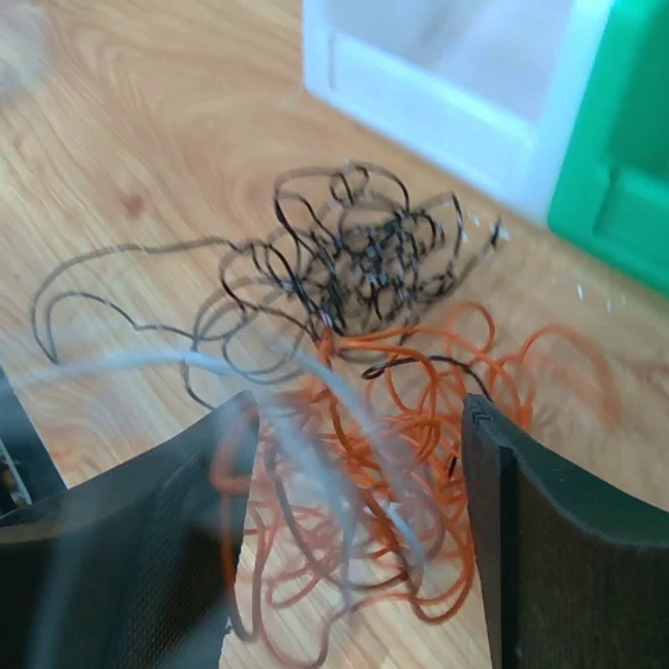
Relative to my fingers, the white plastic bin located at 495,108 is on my right.
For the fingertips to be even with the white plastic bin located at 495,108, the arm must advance 9.3cm.
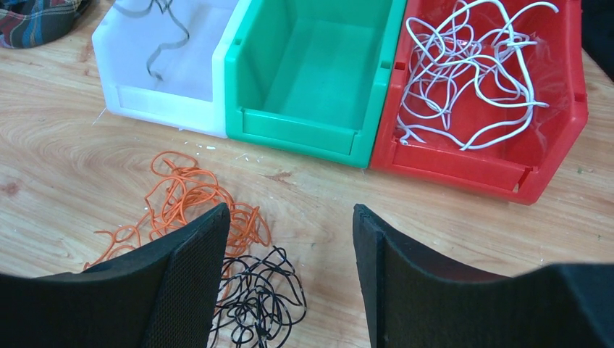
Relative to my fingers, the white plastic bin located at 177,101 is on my left.
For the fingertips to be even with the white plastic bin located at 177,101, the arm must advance 13.6cm.
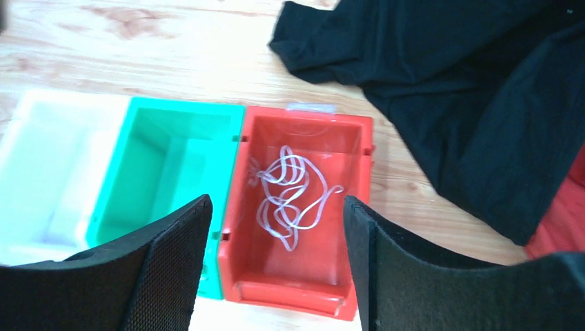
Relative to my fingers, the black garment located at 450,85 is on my right.
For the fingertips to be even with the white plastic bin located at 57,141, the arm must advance 15.9cm.
